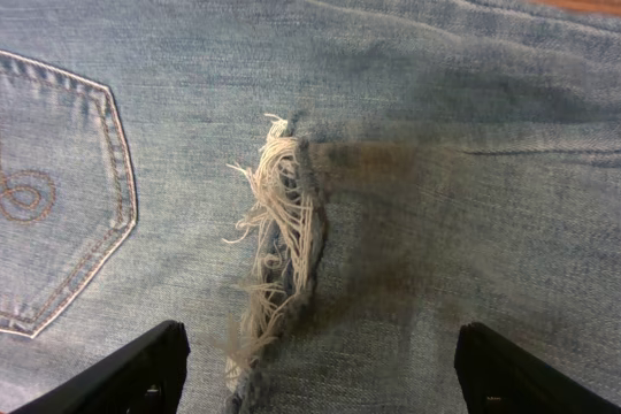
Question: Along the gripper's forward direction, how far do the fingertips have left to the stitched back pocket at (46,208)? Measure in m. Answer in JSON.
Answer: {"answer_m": 0.075}

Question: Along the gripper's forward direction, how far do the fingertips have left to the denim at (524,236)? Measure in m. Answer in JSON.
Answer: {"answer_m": 0.039}

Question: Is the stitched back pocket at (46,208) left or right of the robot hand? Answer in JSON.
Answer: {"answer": "left"}

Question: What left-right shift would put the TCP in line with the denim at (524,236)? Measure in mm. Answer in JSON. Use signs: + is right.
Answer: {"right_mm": 69}

